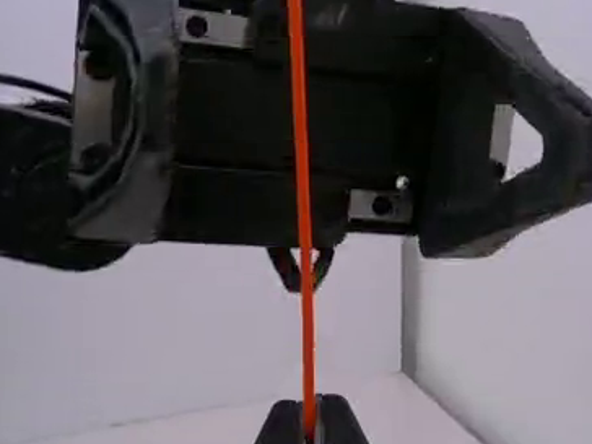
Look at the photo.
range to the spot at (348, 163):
184 millimetres.
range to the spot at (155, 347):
876 millimetres.
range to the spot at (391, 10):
169 millimetres.
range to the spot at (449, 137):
168 millimetres.
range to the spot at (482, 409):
843 millimetres.
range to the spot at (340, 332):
967 millimetres.
